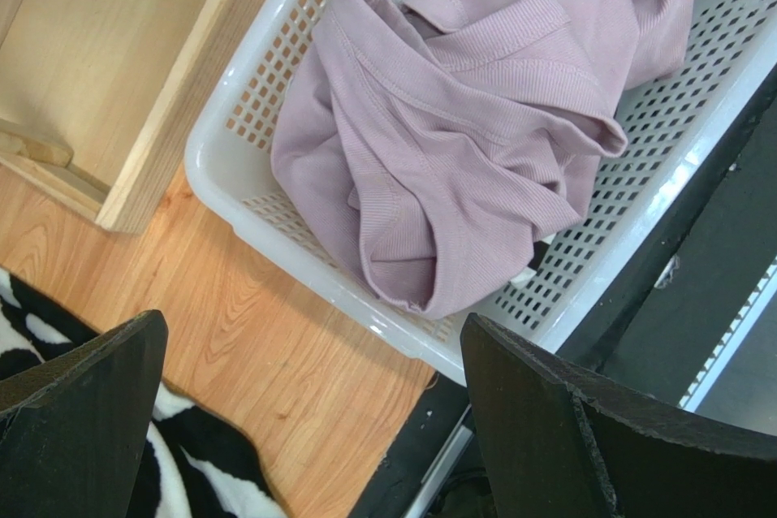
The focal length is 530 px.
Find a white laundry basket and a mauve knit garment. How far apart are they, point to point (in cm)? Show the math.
White laundry basket: at (757, 0), depth ≈ 30.5 cm
Mauve knit garment: at (447, 127), depth ≈ 29.9 cm
Offset in the image plane ≈ 19.9 cm
Depth offset = 30.5 − 29.9 = 0.6 cm
Distance = √(offset in the image plane² + depth offset²) = √(19.9² + 0.6²) = 19.9 cm
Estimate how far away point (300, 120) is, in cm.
34.6
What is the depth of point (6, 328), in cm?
44.6
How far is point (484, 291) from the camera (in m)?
0.315
